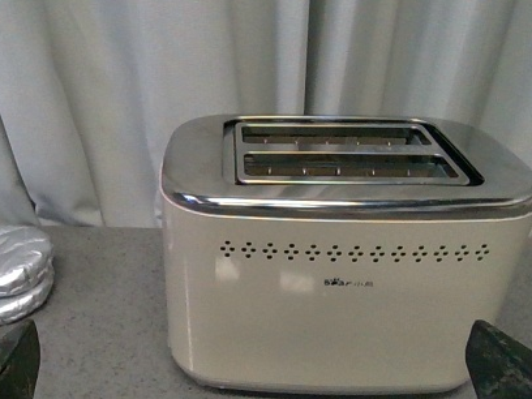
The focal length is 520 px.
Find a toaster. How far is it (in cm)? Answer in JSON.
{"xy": [339, 249], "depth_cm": 32.8}
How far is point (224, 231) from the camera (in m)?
0.329
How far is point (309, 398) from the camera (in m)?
0.410
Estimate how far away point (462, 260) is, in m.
0.332
